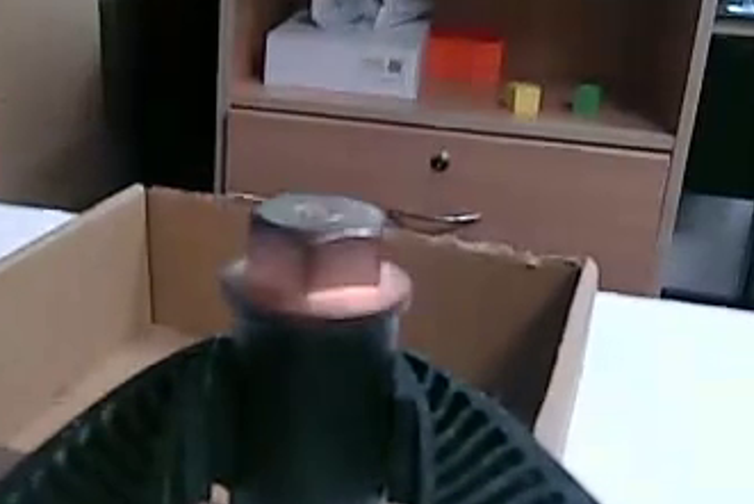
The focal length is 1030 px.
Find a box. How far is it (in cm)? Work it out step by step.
Pixel: (349, 60)
Endpoints: (268, 46), (420, 60)
Span in the image = √((420 - 268)² + (60 - 46)²) = 153 px
True span ≈ 14.8 cm
Distance from the camera = focal length · true span / span in the image = 1030 · 14.8 / 153 = 99.6 cm
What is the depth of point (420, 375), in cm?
12.6
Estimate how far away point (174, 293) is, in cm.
32.8
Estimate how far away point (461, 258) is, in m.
0.291
